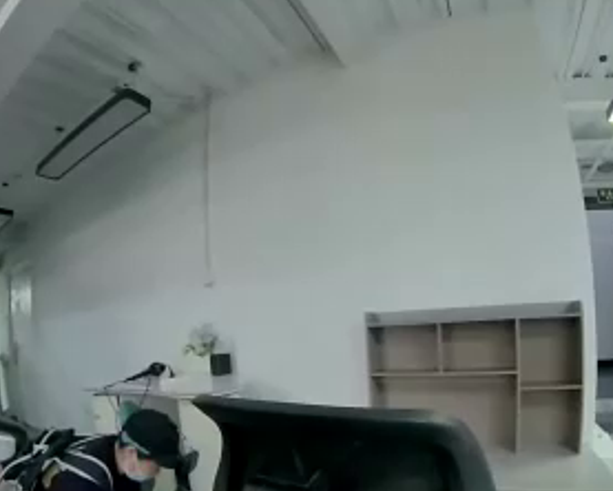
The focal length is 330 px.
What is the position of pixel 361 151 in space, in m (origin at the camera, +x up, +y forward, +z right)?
(0.510, 1.838, 0.288)

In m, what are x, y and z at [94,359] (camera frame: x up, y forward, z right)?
(-0.927, 2.690, -1.980)

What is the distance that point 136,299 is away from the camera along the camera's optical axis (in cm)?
249.2

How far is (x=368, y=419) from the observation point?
0.24 meters

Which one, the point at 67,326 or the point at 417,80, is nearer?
the point at 417,80

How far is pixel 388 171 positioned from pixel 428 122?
329 millimetres

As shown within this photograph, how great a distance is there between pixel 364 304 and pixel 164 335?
148.7 cm

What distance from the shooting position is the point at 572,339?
1120 millimetres

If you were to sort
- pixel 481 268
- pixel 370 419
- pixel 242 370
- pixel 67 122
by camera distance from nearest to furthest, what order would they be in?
pixel 370 419 → pixel 481 268 → pixel 242 370 → pixel 67 122

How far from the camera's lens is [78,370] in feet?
9.26

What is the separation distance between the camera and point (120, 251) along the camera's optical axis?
2718 mm

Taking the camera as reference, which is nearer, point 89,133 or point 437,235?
point 437,235

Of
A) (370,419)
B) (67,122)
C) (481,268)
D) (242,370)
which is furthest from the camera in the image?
(67,122)

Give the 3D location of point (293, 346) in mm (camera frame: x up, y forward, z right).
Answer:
(-539, 1758, -77)

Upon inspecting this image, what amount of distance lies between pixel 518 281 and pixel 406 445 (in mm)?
1379

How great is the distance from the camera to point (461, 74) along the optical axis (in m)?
1.69

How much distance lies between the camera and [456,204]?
5.045 feet

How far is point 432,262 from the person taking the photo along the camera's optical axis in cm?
152.6

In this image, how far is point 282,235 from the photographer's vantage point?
1954mm

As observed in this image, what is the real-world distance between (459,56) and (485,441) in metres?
1.96

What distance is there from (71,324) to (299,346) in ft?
8.73

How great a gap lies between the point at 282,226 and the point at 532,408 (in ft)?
5.19

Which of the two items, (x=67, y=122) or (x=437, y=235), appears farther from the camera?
(x=67, y=122)
